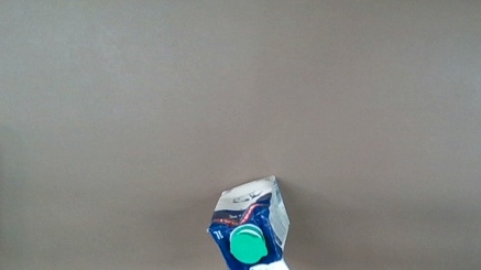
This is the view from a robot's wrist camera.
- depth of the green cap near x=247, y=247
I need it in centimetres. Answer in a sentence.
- From the viewpoint of this photo, the green cap near x=247, y=247 is 38.1 cm away.
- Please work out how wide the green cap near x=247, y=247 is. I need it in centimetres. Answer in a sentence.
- The span of the green cap near x=247, y=247 from edge to edge is 3.2 cm.
